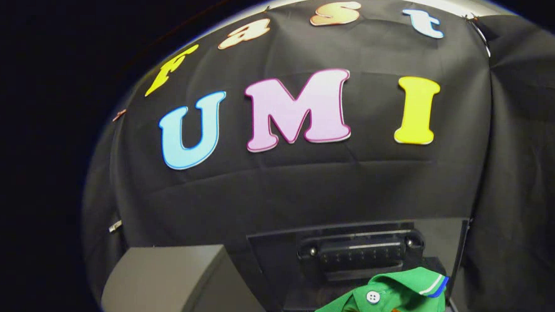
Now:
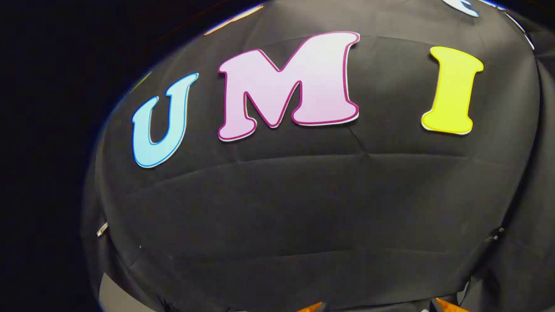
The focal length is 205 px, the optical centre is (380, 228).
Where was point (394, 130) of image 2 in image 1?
[375, 144]
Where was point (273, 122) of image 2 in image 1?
[291, 139]
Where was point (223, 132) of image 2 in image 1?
[251, 144]
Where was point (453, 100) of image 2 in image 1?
[417, 118]
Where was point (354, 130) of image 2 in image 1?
[348, 145]
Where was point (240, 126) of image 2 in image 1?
[265, 141]
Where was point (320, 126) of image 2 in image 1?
[324, 143]
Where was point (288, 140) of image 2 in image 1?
[300, 152]
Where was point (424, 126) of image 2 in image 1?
[397, 140]
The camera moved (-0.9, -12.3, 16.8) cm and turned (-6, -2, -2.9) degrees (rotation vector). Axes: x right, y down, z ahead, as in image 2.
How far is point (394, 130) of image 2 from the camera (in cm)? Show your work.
Same point in image 1: (375, 144)
Lens distortion: too large to triangulate
Depth by eye ≈ 42.2 cm
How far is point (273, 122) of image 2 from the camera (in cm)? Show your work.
Same point in image 1: (291, 139)
Lens distortion: too large to triangulate
Depth by eye ≈ 35.2 cm
